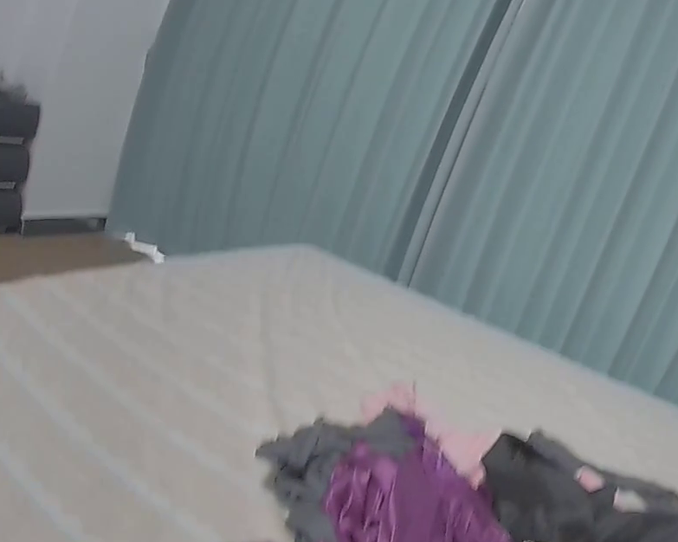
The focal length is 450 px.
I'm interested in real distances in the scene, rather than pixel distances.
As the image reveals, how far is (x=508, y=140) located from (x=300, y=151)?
0.828m

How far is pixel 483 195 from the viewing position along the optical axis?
59.89 inches

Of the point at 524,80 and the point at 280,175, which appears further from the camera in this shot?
the point at 280,175

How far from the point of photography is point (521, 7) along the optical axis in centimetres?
138.7

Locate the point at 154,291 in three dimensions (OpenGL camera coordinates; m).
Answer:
(-0.330, -0.030, -0.833)

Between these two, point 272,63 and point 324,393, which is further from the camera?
point 272,63

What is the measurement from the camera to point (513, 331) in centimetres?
151.7

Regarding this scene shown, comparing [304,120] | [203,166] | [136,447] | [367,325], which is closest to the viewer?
[136,447]

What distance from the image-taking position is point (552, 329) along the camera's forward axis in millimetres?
1448

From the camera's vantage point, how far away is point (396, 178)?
5.518 ft

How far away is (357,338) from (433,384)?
0.612 feet

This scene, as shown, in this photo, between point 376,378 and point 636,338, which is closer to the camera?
point 376,378

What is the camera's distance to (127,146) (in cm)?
228.1

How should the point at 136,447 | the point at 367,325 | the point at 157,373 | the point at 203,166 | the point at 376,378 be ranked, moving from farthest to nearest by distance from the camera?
the point at 203,166 → the point at 367,325 → the point at 376,378 → the point at 157,373 → the point at 136,447

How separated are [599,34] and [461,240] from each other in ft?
2.917

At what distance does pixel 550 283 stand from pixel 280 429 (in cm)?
121.4

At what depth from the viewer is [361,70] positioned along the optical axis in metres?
1.715

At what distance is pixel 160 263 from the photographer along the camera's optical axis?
973mm

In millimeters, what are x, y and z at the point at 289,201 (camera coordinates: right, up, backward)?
(-205, 281, -1917)

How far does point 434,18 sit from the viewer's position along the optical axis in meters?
1.560

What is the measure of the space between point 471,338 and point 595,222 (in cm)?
69.1

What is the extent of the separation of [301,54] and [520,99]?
0.910m

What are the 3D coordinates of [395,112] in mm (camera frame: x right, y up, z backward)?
(182, 591, -1663)
